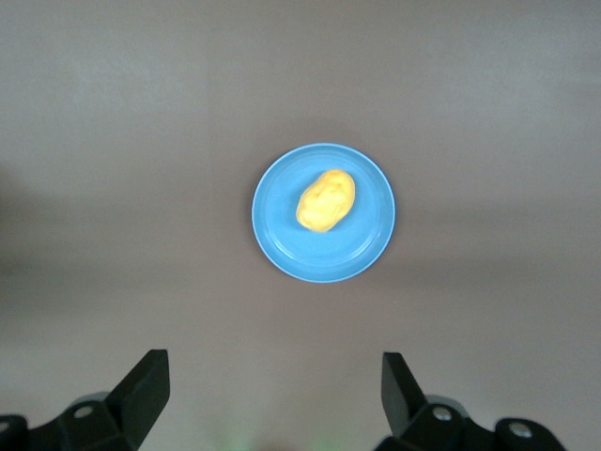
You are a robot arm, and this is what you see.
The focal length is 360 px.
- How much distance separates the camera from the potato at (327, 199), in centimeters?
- 47.5 cm
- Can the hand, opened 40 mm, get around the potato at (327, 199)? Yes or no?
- No
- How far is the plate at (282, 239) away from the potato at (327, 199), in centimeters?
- 10.2 cm
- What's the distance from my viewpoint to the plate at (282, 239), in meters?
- 0.536 m
